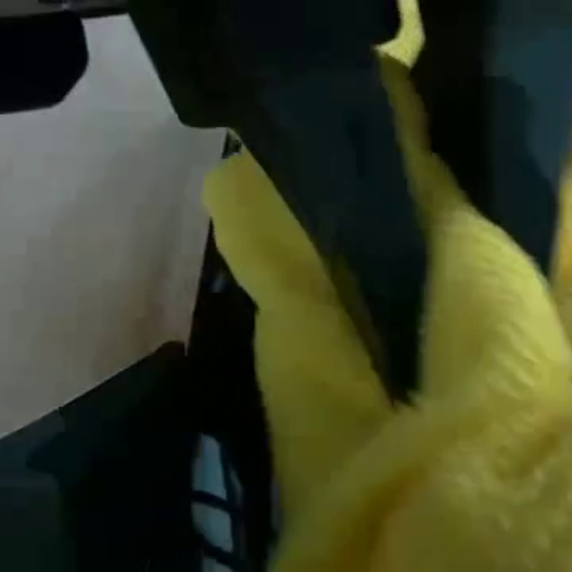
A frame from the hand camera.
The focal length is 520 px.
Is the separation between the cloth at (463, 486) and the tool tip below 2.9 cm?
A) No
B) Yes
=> A) No
